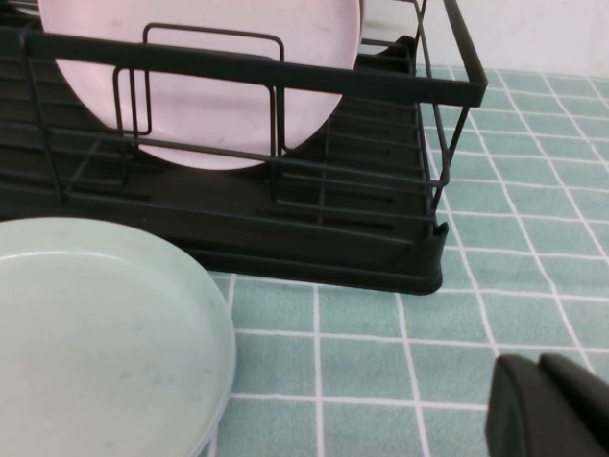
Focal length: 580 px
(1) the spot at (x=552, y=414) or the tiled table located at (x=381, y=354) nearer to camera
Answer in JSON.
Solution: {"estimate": "spot at (x=552, y=414)"}
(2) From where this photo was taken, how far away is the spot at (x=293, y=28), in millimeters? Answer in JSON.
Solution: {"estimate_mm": 382}
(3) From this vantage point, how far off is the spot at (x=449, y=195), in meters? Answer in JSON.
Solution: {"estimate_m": 0.443}
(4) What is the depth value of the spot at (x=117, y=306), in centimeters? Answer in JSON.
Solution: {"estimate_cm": 31.5}
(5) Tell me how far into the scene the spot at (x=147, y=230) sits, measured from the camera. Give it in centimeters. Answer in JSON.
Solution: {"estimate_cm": 34.7}
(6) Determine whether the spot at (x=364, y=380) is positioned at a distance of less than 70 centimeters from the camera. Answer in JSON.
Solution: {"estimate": true}
